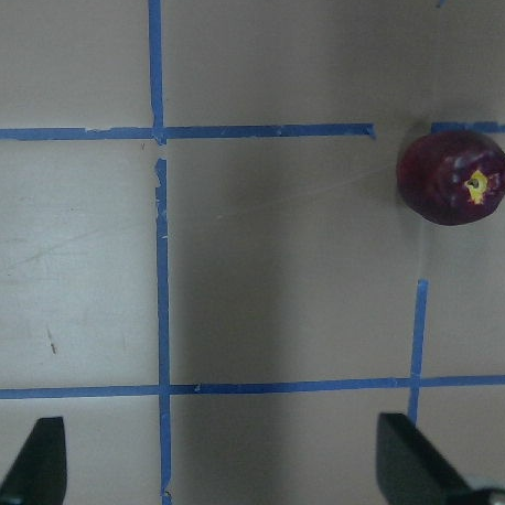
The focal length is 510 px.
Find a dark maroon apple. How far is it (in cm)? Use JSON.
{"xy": [453, 173], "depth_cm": 38.4}
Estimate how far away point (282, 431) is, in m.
0.496
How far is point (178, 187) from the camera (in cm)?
44.6
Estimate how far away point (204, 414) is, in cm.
49.0
